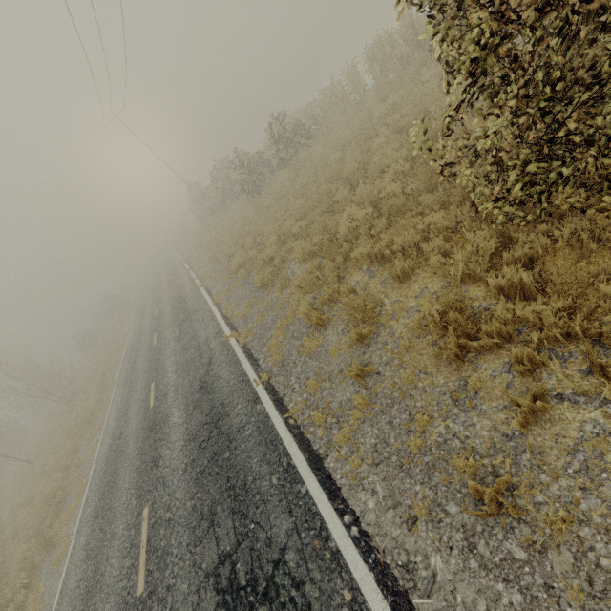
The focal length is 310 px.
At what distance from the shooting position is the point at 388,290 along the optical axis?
5797 mm

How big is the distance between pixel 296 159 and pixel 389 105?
7134 mm

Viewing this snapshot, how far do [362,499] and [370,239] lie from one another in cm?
575

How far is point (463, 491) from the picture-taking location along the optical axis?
3123mm

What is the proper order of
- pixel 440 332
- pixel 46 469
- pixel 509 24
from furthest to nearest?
pixel 46 469 → pixel 440 332 → pixel 509 24

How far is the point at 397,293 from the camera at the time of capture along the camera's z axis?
556cm

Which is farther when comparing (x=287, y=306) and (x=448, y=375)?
(x=287, y=306)

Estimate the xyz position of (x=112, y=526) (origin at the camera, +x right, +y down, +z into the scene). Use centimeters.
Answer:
(-465, 532, 735)

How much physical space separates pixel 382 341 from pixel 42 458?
24.4 metres

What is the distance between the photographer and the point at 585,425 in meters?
2.77

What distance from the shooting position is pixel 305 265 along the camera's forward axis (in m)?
9.08

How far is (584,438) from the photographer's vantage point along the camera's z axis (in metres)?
2.73

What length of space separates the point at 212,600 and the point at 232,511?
104cm

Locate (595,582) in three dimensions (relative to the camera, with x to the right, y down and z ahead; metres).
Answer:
(2.13, 2.04, 2.24)

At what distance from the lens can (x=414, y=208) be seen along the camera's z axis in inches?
248

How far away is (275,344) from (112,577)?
5621mm

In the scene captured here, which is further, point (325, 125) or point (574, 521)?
point (325, 125)

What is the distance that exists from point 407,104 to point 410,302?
884 cm

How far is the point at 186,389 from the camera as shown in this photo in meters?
9.11

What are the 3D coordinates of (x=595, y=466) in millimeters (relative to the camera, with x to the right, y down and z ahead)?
(2451, 1361, 2584)

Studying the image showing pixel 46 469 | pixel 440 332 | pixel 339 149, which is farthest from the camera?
pixel 46 469

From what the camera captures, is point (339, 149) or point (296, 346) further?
point (339, 149)

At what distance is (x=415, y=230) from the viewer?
6.15m
